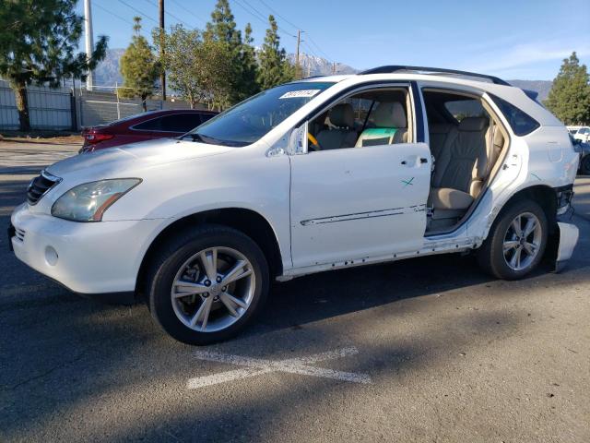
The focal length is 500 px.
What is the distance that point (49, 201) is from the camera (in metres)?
3.28

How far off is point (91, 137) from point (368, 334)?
7.21 metres

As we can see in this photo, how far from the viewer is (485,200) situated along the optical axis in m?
4.61

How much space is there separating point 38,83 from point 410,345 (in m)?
25.5

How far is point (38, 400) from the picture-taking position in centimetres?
274

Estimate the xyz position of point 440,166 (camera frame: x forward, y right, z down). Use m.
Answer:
(5.34, 1.56, -0.59)

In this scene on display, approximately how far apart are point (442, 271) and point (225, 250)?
9.09 feet

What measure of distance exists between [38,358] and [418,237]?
2936 millimetres

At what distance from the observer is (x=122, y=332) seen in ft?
11.7

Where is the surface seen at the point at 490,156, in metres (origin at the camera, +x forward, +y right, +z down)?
(4.94, 1.95, -0.65)

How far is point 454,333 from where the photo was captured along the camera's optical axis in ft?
12.4

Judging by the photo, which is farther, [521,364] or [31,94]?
[31,94]

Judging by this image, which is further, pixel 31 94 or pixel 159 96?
pixel 159 96

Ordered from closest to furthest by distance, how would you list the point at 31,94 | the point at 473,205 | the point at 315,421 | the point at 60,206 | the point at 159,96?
the point at 315,421 → the point at 60,206 → the point at 473,205 → the point at 31,94 → the point at 159,96

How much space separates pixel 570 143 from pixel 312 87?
277cm

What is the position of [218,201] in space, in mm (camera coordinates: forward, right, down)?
(3260, -500, -130)

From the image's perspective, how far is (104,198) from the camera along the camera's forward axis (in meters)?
3.08

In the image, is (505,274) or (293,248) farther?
(505,274)

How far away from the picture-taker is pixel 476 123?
5199 mm

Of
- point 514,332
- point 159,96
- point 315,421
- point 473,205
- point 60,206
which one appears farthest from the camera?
point 159,96

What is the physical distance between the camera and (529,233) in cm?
495

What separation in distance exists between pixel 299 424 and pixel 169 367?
38.6 inches

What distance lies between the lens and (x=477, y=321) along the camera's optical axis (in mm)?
3998
